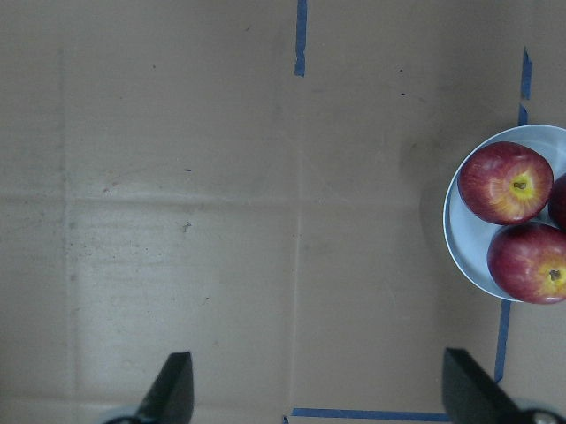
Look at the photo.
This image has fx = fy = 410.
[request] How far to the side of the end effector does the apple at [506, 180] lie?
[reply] 183 millimeters to the right
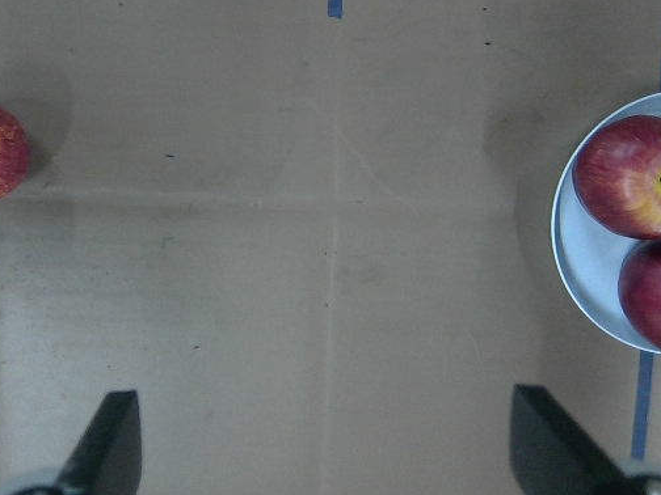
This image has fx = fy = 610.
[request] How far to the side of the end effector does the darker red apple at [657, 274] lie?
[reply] 229 millimeters to the right
